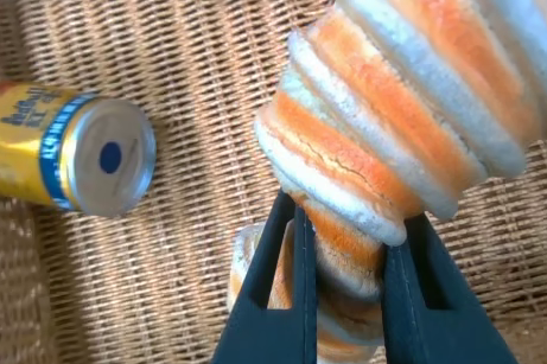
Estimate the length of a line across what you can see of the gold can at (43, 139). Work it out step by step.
Real span ~ 5.9 cm
Endpoints: (31, 200), (54, 88)
Apparent span = sqrt((54 - 31)**2 + (200 - 88)**2) = 114 px
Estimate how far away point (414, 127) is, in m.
0.077
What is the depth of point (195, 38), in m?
0.240
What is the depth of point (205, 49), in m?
0.238
